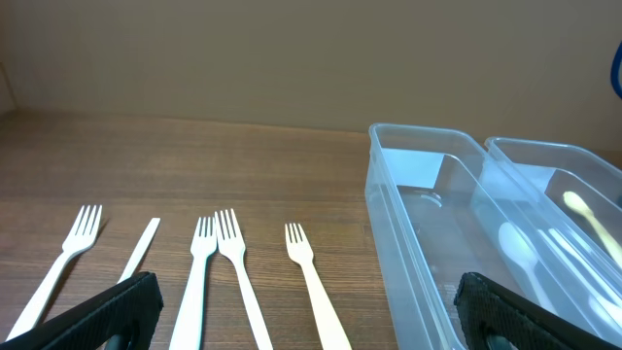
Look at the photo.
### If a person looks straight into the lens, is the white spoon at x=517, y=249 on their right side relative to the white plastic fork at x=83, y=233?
no

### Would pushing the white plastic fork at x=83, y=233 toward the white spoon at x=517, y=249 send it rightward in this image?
yes

